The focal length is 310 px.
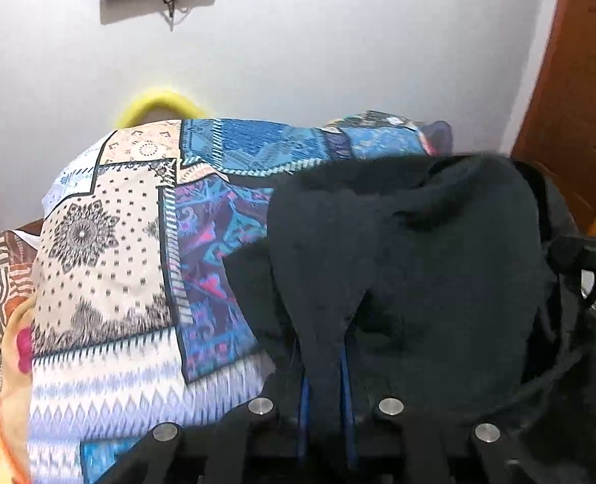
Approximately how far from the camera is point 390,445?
61 mm

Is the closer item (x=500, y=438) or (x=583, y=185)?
(x=500, y=438)

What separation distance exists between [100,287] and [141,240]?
0.077 meters

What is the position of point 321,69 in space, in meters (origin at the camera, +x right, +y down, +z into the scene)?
(0.080, -0.710, 1.135)

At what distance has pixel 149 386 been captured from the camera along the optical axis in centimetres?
26.9

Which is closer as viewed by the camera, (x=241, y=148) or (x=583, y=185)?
(x=241, y=148)

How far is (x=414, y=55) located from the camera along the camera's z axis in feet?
3.884

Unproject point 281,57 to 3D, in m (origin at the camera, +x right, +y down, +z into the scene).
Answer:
(-0.078, -0.714, 1.050)

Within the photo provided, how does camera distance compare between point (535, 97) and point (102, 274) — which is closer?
point (102, 274)

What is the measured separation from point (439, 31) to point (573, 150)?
1057mm

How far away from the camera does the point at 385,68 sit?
47.33 inches

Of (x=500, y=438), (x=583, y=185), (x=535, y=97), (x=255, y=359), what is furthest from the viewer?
(x=535, y=97)

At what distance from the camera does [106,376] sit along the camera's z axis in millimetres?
265

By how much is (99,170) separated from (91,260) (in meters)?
0.148

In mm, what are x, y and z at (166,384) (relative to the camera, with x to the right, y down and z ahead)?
(-137, 140, 272)

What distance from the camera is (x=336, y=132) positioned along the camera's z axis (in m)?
0.545

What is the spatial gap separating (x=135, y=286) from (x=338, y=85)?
1202mm

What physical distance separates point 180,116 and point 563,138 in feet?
6.656

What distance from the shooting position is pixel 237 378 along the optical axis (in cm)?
24.8

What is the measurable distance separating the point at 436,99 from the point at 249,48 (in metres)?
0.983

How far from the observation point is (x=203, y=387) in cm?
26.4

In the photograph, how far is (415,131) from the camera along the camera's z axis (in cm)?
62.4

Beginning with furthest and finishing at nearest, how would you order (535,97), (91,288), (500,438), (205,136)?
(535,97) → (205,136) → (91,288) → (500,438)
